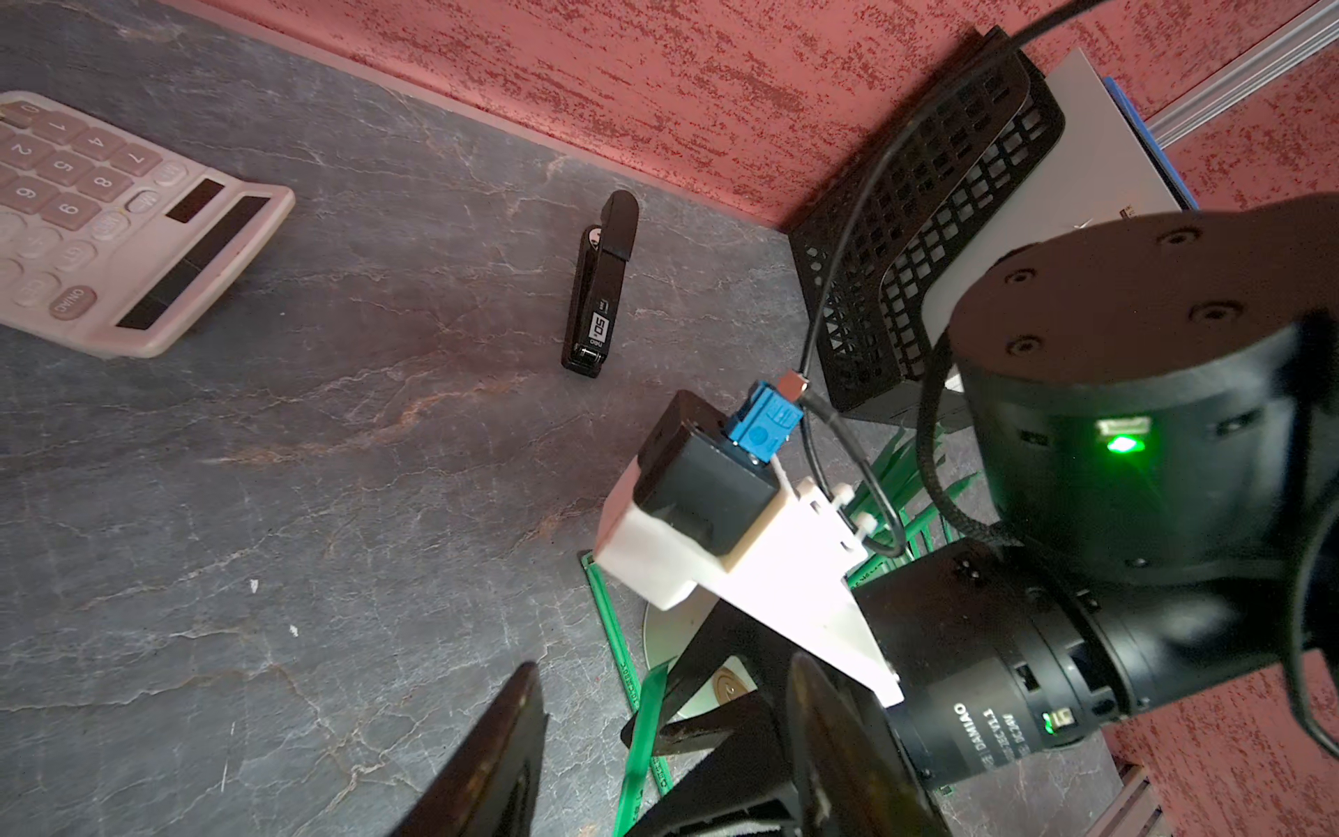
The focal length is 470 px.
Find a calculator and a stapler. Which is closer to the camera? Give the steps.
Calculator: pixel (109, 232), depth: about 23.7 cm
Stapler: pixel (602, 290), depth: about 37.6 cm
Comparison: 23.7 < 37.6
Answer: calculator
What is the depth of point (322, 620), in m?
0.247
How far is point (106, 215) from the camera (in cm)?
24.0
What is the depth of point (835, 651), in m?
0.127
